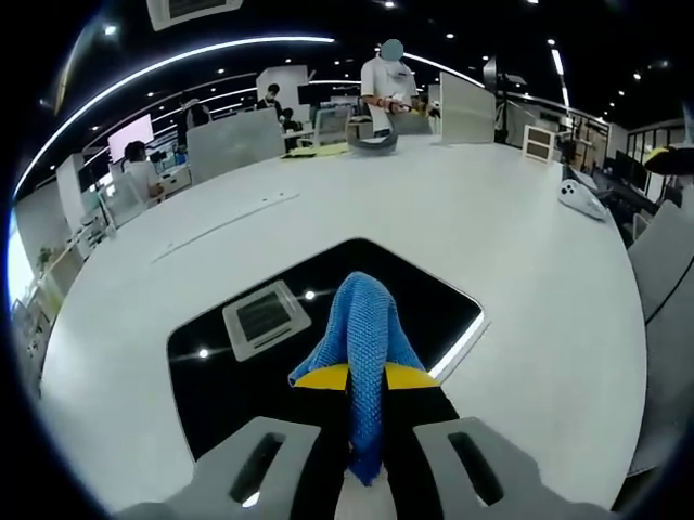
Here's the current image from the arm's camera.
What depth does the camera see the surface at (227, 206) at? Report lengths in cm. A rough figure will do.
41 cm, roughly.
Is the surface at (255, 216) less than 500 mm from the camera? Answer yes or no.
yes
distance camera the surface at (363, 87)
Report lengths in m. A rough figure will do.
Roughly 1.21 m.
